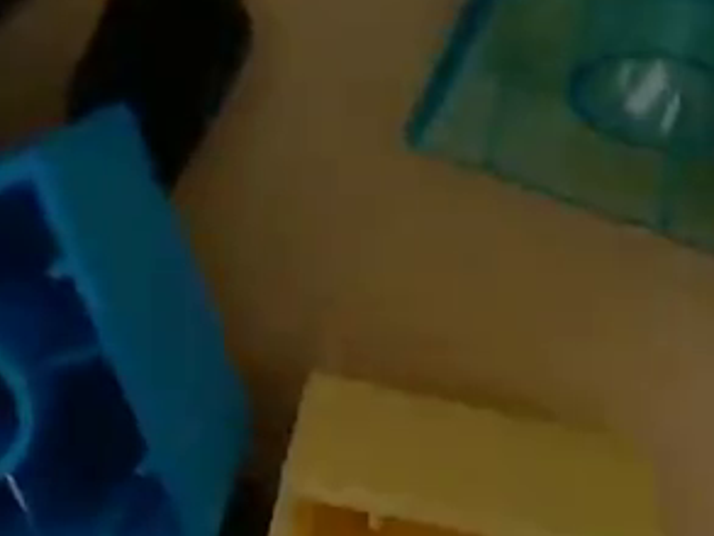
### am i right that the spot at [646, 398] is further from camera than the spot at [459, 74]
Yes

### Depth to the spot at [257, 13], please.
0.084m

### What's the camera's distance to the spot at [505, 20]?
0.068m

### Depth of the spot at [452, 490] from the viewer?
0.074m

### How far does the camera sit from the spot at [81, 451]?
0.077m

